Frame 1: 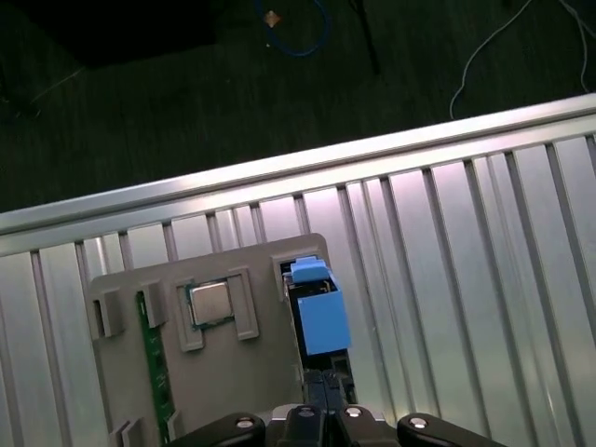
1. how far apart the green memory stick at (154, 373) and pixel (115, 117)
1074mm
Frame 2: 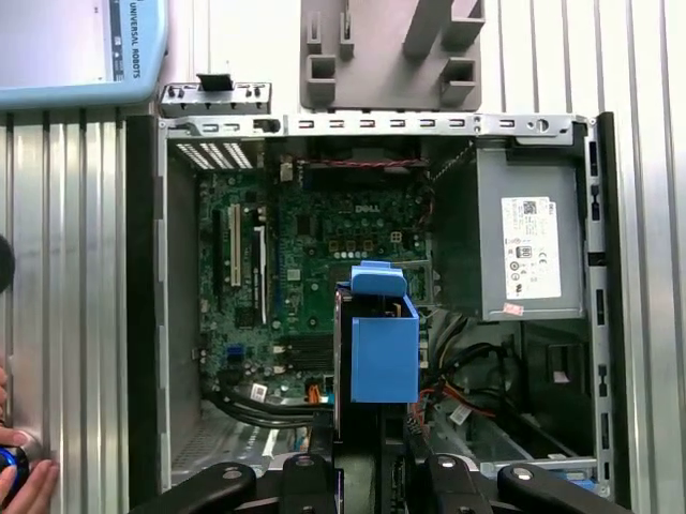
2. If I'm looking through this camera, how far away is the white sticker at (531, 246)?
323mm
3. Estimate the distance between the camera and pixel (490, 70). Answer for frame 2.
490mm
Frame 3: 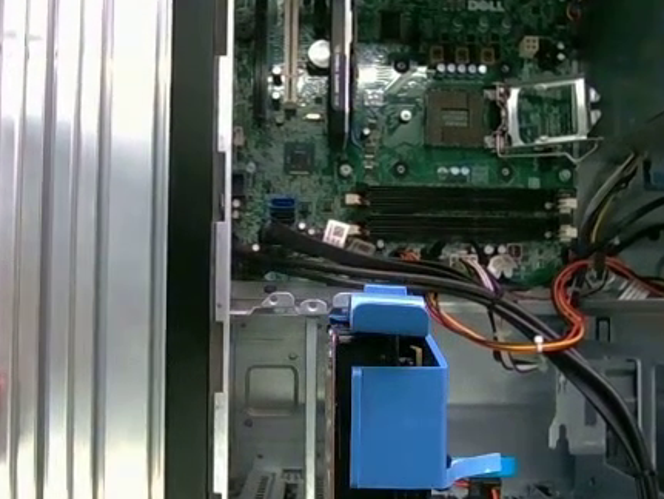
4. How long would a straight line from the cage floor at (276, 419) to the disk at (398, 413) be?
322mm
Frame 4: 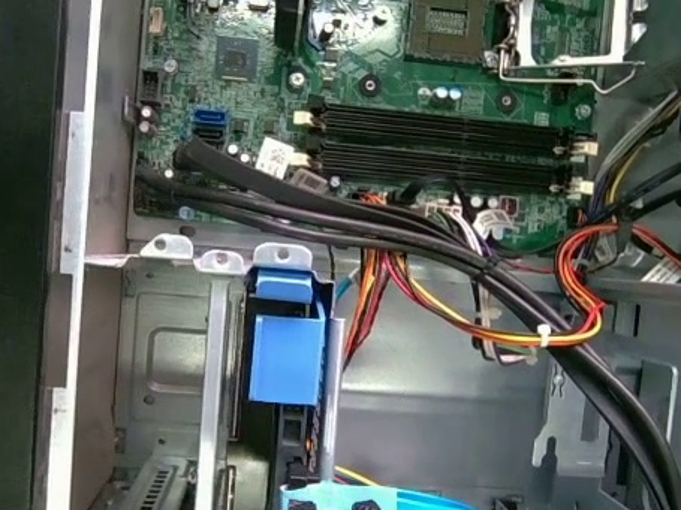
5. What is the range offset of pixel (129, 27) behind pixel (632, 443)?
57mm
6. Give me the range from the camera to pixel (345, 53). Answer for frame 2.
467mm
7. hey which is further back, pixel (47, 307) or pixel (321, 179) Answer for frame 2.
pixel (47, 307)
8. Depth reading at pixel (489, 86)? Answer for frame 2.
489mm
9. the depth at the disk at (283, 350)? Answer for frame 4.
176mm
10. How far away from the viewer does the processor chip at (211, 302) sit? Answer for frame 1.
306mm
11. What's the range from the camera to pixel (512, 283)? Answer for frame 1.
329mm
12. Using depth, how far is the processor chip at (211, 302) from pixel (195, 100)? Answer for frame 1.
999mm
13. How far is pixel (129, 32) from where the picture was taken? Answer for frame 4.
288mm
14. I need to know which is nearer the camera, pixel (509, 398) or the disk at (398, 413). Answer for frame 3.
the disk at (398, 413)
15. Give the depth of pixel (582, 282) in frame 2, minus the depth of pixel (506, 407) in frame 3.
-113mm
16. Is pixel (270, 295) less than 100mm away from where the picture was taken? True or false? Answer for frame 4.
false
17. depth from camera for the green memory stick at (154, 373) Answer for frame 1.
289mm
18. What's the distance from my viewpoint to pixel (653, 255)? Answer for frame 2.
488mm
